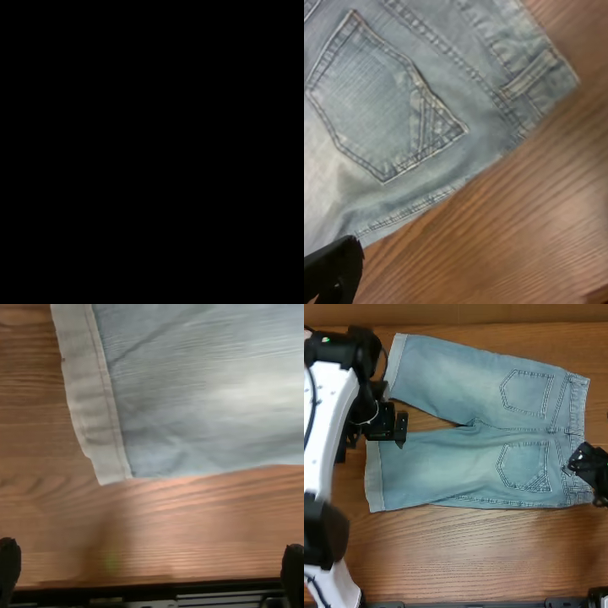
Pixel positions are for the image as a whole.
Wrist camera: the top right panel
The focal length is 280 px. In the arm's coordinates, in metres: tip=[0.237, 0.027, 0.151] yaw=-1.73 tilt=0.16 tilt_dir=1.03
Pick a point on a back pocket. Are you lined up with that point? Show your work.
Back pocket: pixel (378, 106)
Where the gripper would land: (516, 130)
Error right in the picture ≈ -0.130 m
Error up in the picture ≈ 0.014 m
Picture right, in the arm's axes = (cos(yaw), sin(yaw)) = (cos(-1.73), sin(-1.73)) = (-0.159, -0.987)
Picture up, in the arm's axes = (-sin(yaw), cos(yaw)) = (0.987, -0.159)
Move = error right × picture right + error up × picture up = -0.130 × (-0.159, -0.987) + 0.014 × (0.987, -0.159) = (0.034, 0.126) m
Goal = tip + move = (0.237, 0.027) + (0.034, 0.126) = (0.271, 0.153) m
Distance to move = √(0.034² + 0.126²) = 0.131 m
Lined up (within 0.02 m)? 0.131 ≥ 0.02, so no
